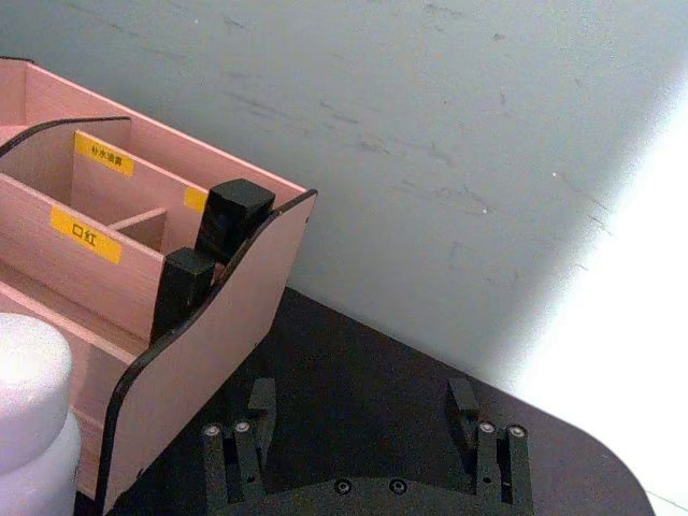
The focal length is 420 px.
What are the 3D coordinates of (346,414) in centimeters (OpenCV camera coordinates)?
(0.4, 11.8, 32.0)

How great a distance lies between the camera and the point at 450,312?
0.425 meters

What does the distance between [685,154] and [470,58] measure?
18.2 cm

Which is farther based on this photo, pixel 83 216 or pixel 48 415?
pixel 83 216

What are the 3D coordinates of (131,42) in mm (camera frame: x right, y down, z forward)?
(-209, -216, 419)

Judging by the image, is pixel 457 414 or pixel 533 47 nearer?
pixel 457 414

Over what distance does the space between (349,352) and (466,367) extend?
13.7 cm

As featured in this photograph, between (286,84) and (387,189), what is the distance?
0.443 ft

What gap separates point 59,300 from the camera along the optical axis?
0.856 ft

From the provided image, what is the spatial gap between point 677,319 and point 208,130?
47.3 centimetres

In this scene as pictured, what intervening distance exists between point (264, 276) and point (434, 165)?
191 mm

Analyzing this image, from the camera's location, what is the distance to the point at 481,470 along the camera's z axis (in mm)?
121

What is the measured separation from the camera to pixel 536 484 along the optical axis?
0.327 m

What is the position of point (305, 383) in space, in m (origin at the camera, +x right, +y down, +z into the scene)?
(-0.028, 0.099, 0.334)

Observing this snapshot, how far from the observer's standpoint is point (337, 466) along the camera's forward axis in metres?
0.278

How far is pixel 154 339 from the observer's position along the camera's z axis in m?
0.224

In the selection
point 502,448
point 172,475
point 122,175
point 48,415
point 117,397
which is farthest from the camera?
point 122,175

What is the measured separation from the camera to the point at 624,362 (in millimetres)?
394

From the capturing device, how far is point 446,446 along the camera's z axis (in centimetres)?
32.8

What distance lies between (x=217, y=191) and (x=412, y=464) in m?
0.230

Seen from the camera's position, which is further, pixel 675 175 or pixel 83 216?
pixel 675 175

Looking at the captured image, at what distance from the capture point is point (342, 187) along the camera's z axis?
411 mm

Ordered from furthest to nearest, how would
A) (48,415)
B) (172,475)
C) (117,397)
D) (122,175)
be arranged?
(122,175) > (172,475) > (117,397) > (48,415)
